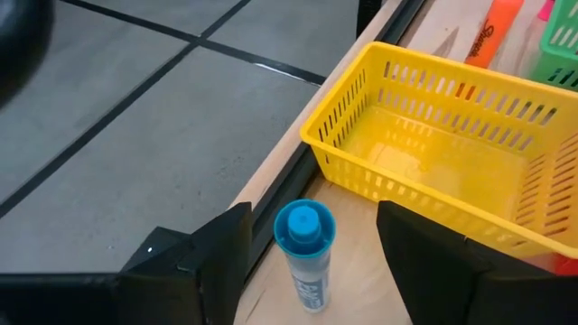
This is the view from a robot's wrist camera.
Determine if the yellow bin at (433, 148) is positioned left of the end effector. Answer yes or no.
No.
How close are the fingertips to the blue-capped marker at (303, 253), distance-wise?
2.5 centimeters.
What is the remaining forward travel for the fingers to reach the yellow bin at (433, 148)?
12.5 centimeters.
